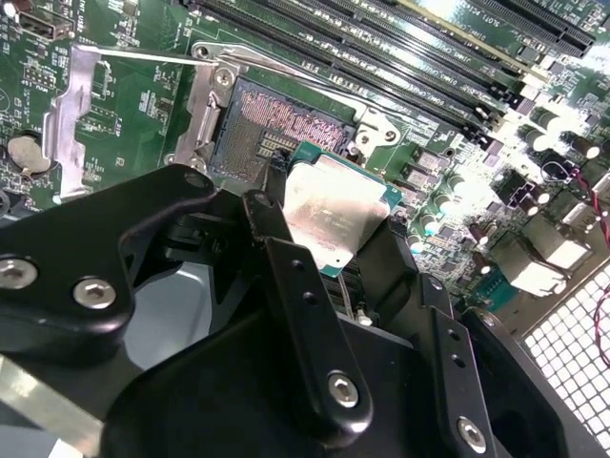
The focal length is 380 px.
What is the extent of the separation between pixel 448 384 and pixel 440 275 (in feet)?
0.538

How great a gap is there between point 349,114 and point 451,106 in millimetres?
47

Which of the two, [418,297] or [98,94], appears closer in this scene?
[418,297]

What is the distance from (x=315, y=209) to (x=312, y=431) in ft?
0.299

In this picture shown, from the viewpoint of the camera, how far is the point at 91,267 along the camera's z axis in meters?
0.067

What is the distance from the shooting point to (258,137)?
18.3cm

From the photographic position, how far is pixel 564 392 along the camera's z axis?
17.8 cm

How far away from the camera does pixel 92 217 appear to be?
0.078 meters

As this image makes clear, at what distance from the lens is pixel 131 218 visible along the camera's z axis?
8.2cm

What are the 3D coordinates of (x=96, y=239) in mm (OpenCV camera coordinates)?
(-40, 3, 73)

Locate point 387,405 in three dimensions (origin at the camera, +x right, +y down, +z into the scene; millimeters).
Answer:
(17, 36, 75)

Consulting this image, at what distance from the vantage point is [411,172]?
18.7 centimetres

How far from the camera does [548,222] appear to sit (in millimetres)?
197

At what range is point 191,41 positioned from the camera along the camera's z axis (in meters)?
0.161

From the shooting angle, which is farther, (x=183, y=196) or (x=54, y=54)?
(x=54, y=54)

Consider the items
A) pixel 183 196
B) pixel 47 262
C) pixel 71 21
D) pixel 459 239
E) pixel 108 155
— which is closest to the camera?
pixel 47 262

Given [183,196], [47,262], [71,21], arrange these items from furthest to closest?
[71,21], [183,196], [47,262]

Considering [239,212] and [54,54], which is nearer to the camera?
[239,212]

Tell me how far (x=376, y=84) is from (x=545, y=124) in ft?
0.270

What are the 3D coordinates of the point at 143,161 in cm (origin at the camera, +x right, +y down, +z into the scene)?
(-8.2, -3.4, 19.3)

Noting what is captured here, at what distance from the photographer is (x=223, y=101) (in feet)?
0.568

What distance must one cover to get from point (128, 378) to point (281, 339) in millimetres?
27

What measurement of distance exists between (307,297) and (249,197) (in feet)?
0.148
